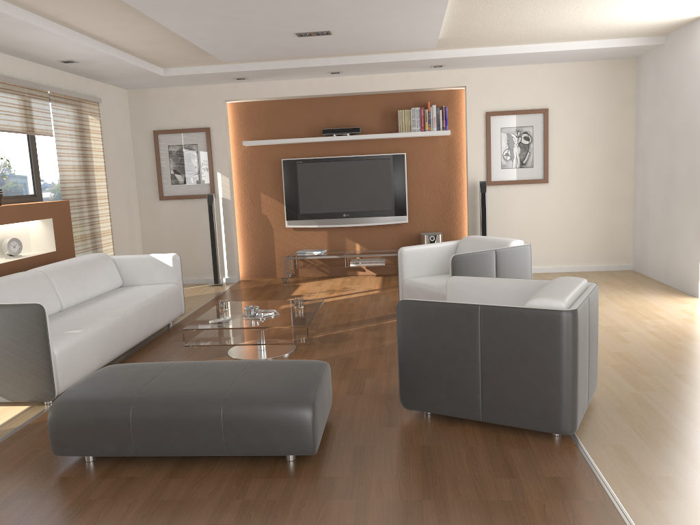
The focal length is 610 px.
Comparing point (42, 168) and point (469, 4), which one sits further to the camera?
point (42, 168)

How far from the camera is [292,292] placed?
277 inches

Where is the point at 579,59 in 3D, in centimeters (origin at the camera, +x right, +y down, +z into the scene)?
(266, -235, 703)

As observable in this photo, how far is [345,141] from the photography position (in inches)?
306

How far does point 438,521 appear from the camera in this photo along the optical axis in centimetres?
232

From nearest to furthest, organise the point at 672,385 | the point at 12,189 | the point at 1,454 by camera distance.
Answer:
1. the point at 1,454
2. the point at 672,385
3. the point at 12,189

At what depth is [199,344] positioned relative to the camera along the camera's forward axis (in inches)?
169

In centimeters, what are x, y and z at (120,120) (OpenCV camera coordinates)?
(-282, -175, 746)

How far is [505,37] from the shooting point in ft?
19.8

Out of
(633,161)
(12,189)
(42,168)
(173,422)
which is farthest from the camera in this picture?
(633,161)

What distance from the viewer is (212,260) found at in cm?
766

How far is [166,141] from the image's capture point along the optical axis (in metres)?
7.71

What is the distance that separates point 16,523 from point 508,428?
7.45ft

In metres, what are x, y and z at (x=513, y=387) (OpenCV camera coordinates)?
(0.80, 0.62, 2.97)

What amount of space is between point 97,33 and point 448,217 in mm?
4543

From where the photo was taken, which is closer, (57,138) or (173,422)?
(173,422)

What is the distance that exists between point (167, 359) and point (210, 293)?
2626mm

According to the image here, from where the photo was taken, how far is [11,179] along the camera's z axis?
5725 millimetres

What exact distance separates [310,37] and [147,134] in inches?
132

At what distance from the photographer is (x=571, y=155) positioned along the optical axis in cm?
732

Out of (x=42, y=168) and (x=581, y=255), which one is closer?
(x=42, y=168)

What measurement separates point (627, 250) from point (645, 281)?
809 millimetres

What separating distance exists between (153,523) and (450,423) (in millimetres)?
1547
